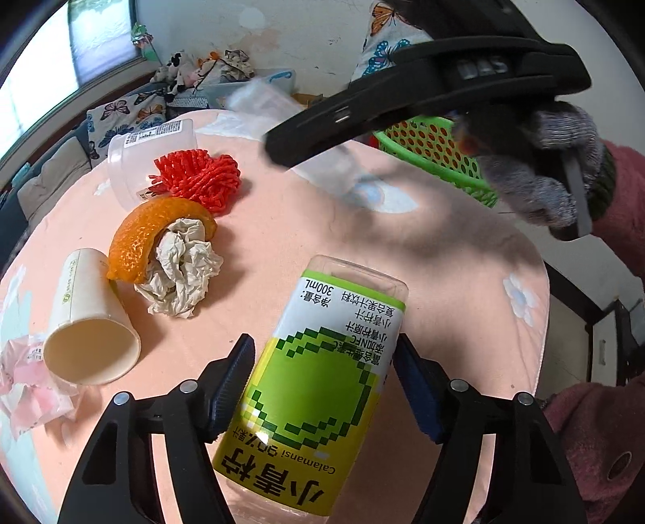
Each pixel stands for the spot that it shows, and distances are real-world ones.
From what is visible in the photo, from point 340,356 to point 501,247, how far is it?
0.199 meters

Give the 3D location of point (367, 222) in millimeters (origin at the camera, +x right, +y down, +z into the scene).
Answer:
(38, -43, 201)

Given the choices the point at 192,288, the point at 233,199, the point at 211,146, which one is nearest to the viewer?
the point at 192,288

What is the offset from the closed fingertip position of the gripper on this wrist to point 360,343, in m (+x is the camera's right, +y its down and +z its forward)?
(0.016, -0.007, -0.034)

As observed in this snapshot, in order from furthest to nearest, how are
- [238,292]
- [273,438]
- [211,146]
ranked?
[211,146] > [238,292] > [273,438]

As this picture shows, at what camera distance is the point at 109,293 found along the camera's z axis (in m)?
0.114

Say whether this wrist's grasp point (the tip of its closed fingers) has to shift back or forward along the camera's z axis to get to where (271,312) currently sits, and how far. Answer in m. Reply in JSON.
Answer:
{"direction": "forward", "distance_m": 0.023}

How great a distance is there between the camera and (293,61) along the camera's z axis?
0.884 meters

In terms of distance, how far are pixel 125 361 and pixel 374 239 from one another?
0.206 metres

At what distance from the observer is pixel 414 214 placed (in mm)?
209

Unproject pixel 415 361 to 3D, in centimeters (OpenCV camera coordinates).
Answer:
(3.7, 3.5, 9.0)

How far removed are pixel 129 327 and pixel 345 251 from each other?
15.7 centimetres

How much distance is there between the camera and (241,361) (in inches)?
3.61

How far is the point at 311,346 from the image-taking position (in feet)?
0.315

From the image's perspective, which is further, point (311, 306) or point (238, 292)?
point (238, 292)

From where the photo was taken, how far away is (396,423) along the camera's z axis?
0.377ft

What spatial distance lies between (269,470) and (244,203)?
207 mm

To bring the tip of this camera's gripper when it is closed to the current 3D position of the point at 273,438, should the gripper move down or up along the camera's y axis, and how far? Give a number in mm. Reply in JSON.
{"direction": "down", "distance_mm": 25}

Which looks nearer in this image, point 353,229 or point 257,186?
point 353,229

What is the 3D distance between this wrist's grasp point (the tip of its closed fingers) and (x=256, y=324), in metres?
0.045

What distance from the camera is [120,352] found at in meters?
0.114

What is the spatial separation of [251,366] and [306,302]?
0.122 feet

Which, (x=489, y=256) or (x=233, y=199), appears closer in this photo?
(x=489, y=256)

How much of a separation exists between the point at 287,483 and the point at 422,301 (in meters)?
0.136

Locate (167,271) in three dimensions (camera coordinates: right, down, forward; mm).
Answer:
(-86, -2, 120)

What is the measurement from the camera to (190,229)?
130 millimetres

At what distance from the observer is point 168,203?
0.138 metres
